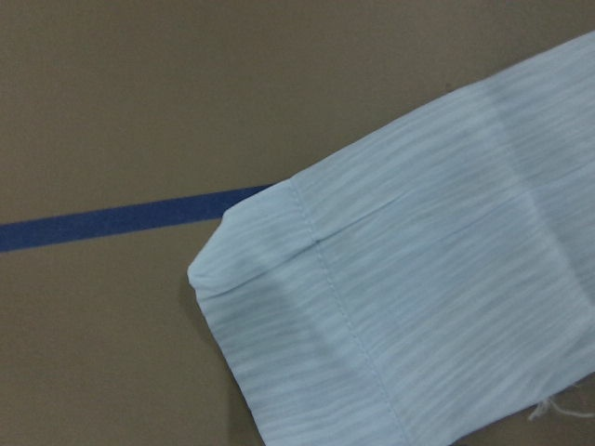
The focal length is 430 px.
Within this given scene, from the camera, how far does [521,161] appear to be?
0.169 m

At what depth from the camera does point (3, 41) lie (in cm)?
15.5

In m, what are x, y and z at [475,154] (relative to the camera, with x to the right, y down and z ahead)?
(0.069, -0.027, 0.167)

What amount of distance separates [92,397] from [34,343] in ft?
0.089

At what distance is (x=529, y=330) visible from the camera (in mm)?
164

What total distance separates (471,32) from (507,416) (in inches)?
5.88

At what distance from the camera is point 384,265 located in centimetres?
16.0

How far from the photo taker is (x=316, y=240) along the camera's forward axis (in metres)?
0.159

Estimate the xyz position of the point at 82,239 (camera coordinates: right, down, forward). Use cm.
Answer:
(-7.6, 0.5, 15.3)

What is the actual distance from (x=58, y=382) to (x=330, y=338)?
9.6 cm

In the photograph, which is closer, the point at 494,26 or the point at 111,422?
the point at 111,422

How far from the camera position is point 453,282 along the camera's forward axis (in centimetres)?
16.2

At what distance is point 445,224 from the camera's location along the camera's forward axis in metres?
0.164

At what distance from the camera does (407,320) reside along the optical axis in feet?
0.523

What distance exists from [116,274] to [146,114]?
0.193ft

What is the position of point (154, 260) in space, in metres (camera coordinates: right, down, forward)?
(-0.051, 0.013, 0.155)

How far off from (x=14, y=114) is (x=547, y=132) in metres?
0.201

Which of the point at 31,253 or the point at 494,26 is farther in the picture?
the point at 494,26

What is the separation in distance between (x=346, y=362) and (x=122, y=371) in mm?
79

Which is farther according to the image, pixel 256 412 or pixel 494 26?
pixel 494 26

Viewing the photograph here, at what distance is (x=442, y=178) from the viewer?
165mm
